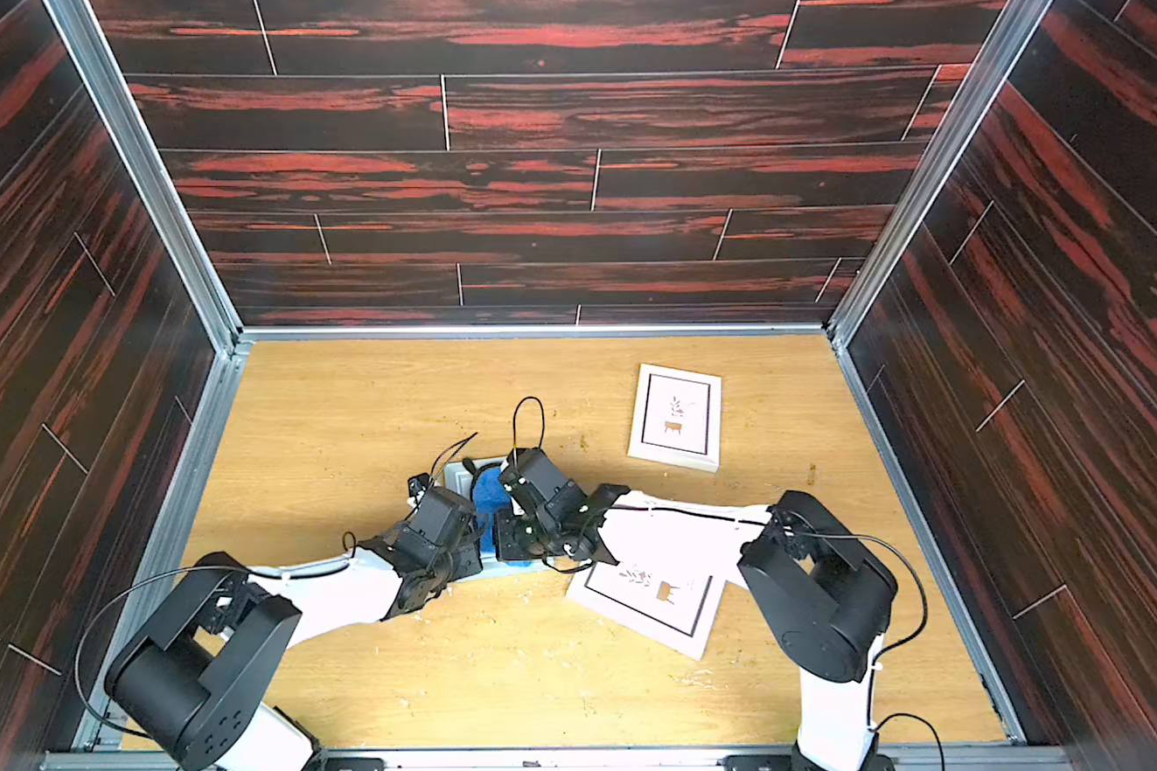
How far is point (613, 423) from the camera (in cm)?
110.3
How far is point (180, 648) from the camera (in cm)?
47.0
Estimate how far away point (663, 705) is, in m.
0.820
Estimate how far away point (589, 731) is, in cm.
80.4
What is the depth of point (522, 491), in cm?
74.1
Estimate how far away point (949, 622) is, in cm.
89.1
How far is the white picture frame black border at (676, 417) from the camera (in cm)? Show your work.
Edges: (631, 412), (720, 422)
Actual span ≈ 14.7 cm
Span in pixels = √((720 - 631)² + (422 - 412)²) = 90 px
Focal length ≈ 640 px
Depth = focal length · actual span / span in pixels = 640 · 14.7 / 90 = 104.5 cm
